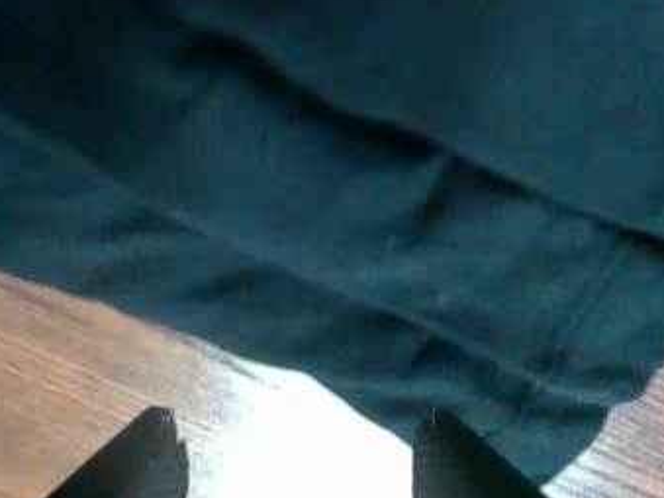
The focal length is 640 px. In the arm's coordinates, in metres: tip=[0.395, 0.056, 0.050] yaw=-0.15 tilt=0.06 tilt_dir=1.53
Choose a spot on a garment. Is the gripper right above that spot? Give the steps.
Garment: at (386, 116)
Going straight down, the gripper lands at: (298, 284)
Gap right in the picture ≈ 0.017 m
Gap up in the picture ≈ 0.039 m
Picture right, in the arm's axes = (cos(yaw), sin(yaw)) = (cos(-0.15), sin(-0.15)) = (0.989, -0.149)
Picture up, in the arm's axes = (-sin(yaw), cos(yaw)) = (0.149, 0.989)
Move = gap right × picture right + gap up × picture up = 0.017 × (0.989, -0.149) + 0.039 × (0.149, 0.989) = (0.023, 0.036) m
New position = tip + move = (0.395, 0.056) + (0.023, 0.036) = (0.418, 0.092) m
Distance to move = √(0.023² + 0.036²) = 0.043 m
Lined up (within 0.02 m)? 0.043 ≥ 0.02, so no
